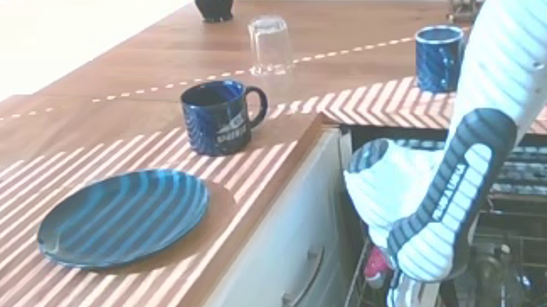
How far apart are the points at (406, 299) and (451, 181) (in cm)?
25.0
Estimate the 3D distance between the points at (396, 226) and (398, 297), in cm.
15.6
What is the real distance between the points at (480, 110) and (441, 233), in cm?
15.8
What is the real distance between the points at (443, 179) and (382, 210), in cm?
17.1
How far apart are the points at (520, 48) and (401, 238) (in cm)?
27.0
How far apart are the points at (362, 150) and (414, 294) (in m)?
0.208
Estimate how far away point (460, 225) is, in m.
0.743
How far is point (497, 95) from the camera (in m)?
0.687
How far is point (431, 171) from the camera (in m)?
0.846
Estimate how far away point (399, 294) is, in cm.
89.7
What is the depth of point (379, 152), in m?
0.866
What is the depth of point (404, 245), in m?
0.776
